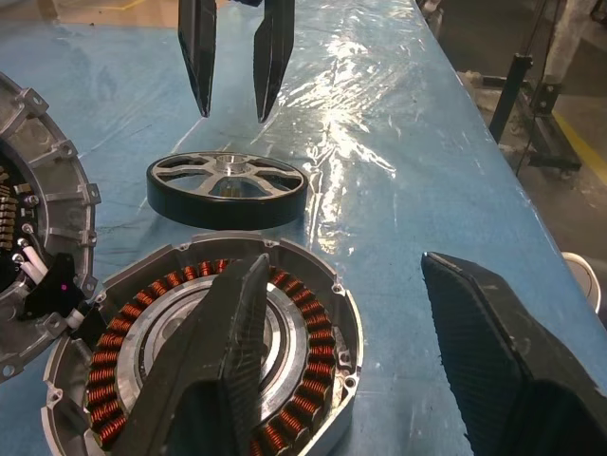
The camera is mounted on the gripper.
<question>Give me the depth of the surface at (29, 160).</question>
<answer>0.116 m</answer>
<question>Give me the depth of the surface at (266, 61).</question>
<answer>0.197 m</answer>
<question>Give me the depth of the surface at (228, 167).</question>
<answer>0.201 m</answer>
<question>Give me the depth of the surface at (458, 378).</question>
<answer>0.084 m</answer>
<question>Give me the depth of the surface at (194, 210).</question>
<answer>0.167 m</answer>
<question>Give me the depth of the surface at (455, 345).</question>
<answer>0.085 m</answer>
